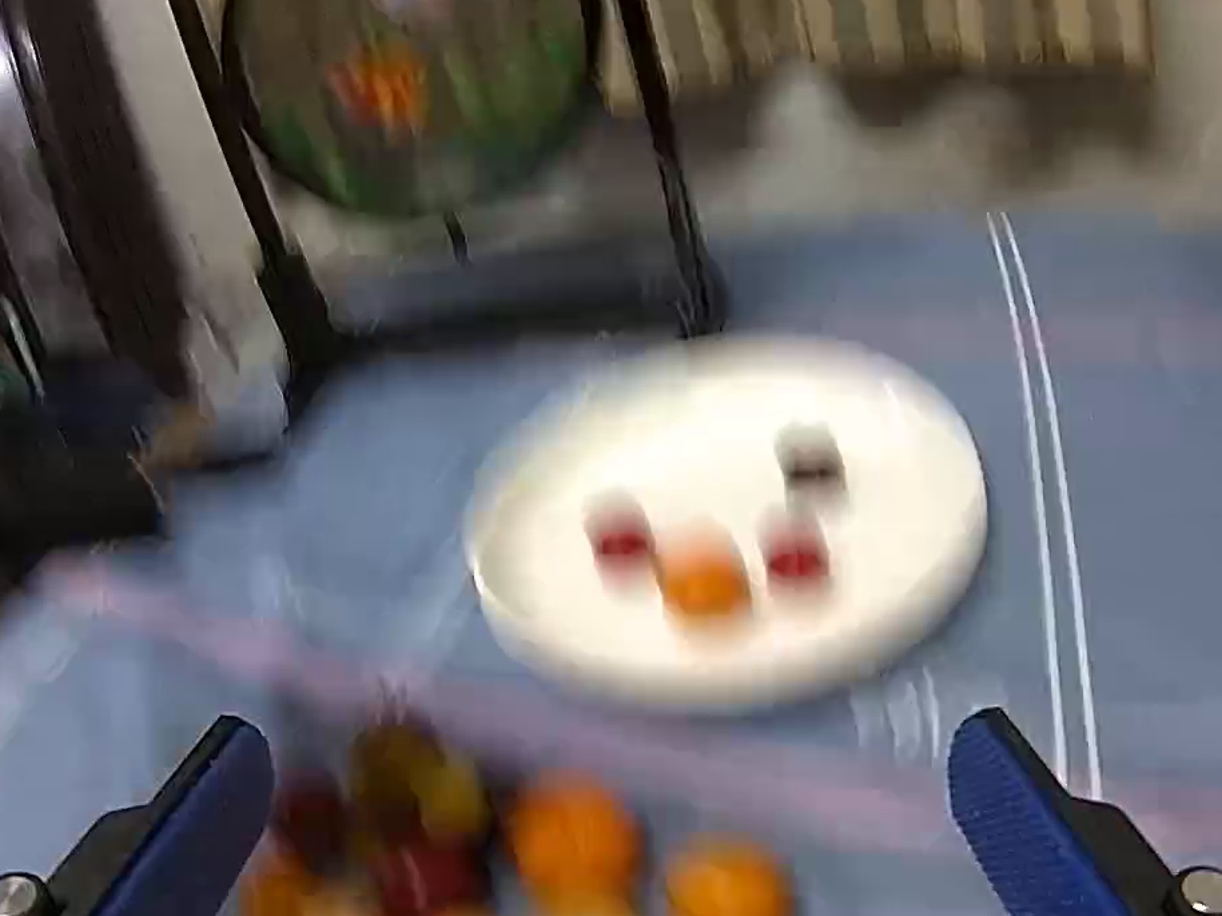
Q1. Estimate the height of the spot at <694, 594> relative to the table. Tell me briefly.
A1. It's 0.023 m up.

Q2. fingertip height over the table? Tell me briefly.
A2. The drop is 0.172 m.

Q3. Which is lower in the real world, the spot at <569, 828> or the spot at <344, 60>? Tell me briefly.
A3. The spot at <569, 828> is lower.

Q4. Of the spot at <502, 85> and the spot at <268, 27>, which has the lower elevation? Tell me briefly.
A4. It's the spot at <502, 85>.

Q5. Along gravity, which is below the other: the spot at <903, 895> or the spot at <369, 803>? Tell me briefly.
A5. It's the spot at <903, 895>.

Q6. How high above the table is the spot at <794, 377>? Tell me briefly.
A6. It's 0.016 m up.

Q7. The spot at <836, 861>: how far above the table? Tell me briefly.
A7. Its height is 0.000 m.

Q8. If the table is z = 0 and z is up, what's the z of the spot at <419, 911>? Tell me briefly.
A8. It's 0.028 m up.

